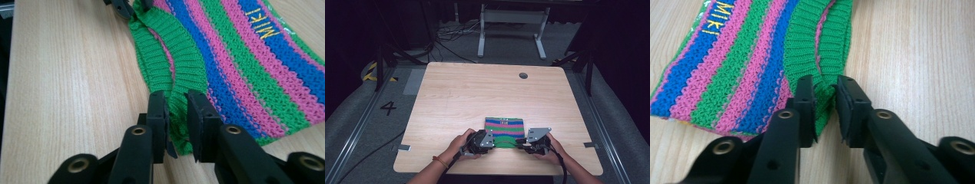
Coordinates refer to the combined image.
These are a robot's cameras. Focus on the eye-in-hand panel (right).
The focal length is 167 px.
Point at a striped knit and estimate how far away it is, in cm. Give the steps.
Pixel: (727, 69)
Opposite edges: (663, 70), (843, 70)
Apparent size = 843 - 663 = 180 px
True size ≈ 13.1 cm
Depth = focal length · true size / apparent size = 167 · 13.1 / 180 = 12.2 cm
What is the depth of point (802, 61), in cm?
10.9
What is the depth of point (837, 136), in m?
0.110
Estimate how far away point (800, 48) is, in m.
0.115
